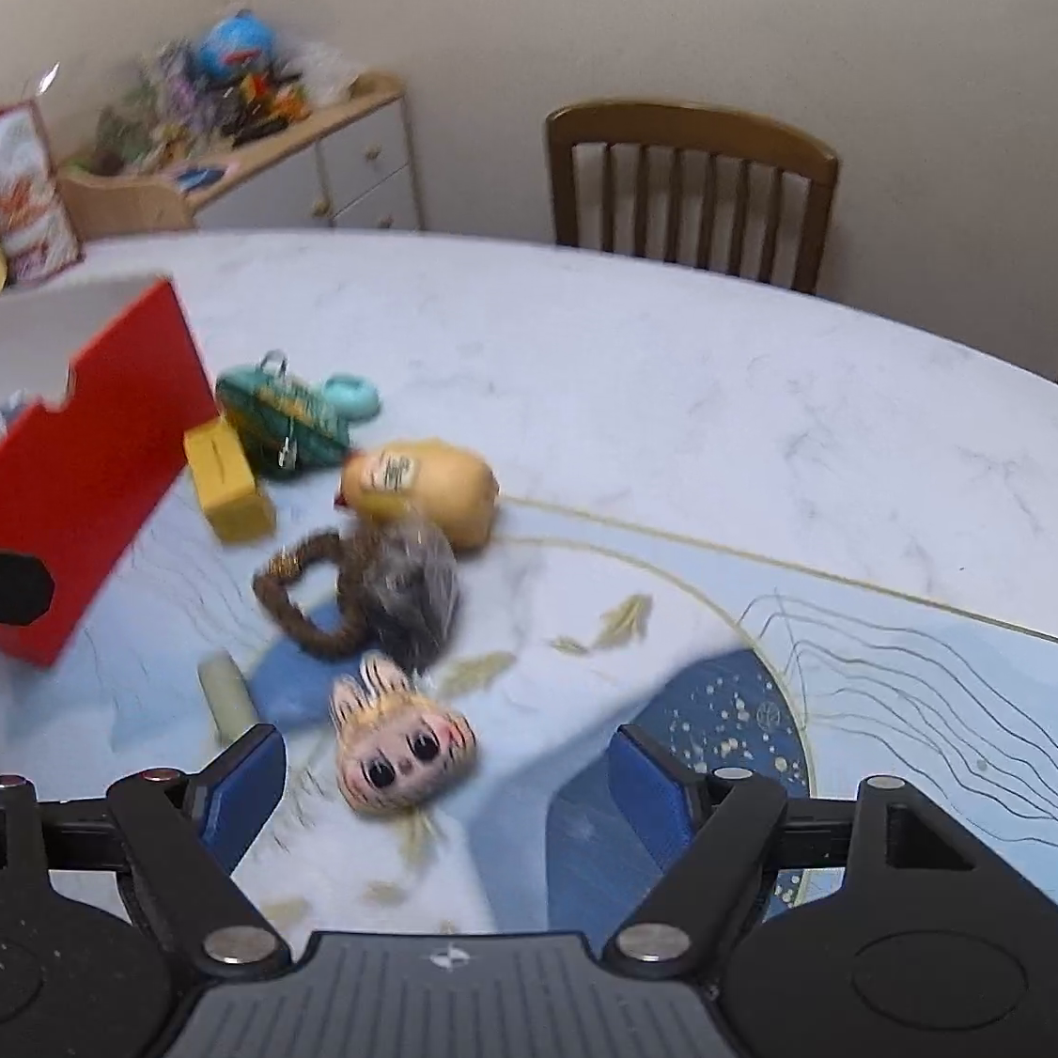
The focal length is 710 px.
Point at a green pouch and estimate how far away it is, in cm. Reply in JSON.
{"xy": [282, 413], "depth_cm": 36.3}
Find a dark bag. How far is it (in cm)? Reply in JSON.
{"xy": [409, 587], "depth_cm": 28.7}
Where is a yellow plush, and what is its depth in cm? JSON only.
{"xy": [423, 489], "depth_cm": 31.1}
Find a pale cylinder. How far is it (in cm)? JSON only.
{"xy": [227, 695], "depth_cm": 27.6}
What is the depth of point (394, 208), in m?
1.148
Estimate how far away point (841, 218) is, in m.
0.933
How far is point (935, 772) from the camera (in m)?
0.234
